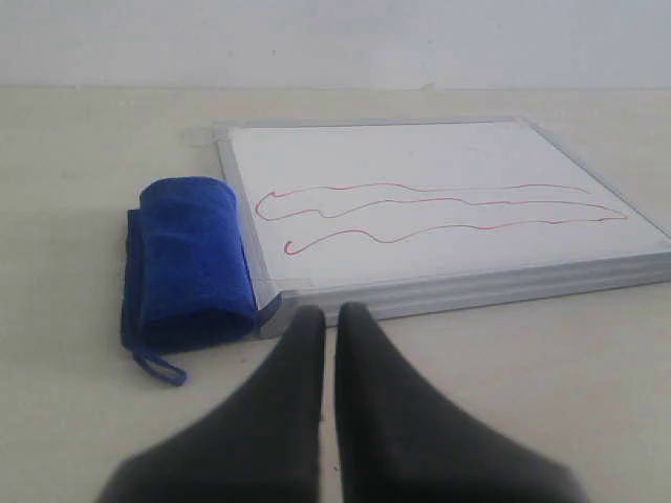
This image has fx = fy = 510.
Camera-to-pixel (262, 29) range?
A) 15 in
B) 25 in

B

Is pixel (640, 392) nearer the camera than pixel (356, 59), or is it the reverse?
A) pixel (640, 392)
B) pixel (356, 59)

A

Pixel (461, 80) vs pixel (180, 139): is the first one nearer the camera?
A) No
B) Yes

A

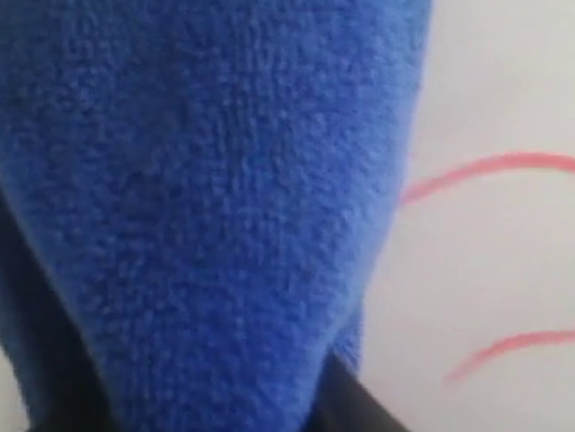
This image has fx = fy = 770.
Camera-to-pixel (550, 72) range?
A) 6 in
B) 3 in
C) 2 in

A

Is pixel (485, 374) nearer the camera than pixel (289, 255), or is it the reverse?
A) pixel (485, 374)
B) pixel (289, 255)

B

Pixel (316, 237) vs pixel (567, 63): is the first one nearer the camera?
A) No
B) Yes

B

